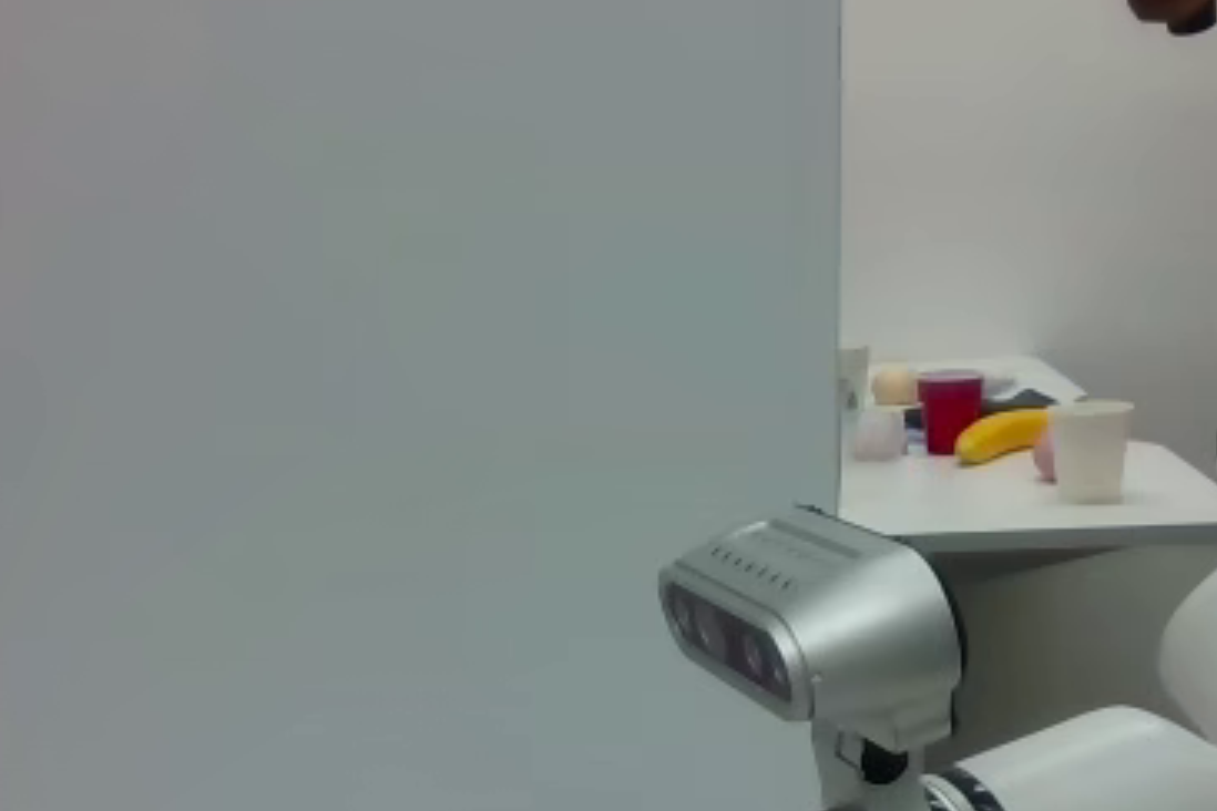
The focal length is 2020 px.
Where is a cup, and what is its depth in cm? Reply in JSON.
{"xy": [1085, 427], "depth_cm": 172.3}
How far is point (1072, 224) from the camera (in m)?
2.330
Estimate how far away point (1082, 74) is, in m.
2.286
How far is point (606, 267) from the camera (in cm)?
76.9
